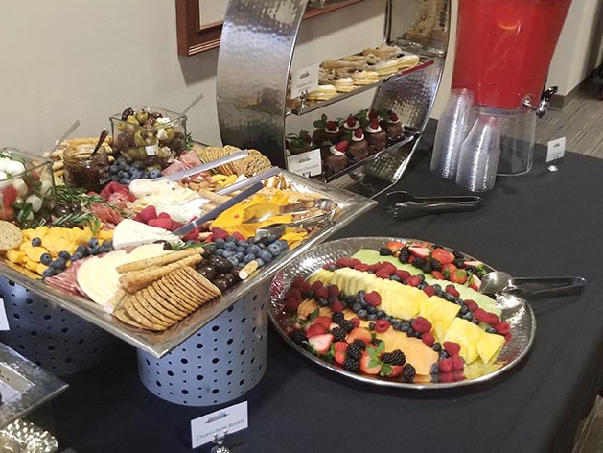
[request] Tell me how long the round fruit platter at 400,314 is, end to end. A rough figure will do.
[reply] 42cm
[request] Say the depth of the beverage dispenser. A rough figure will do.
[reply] 217cm
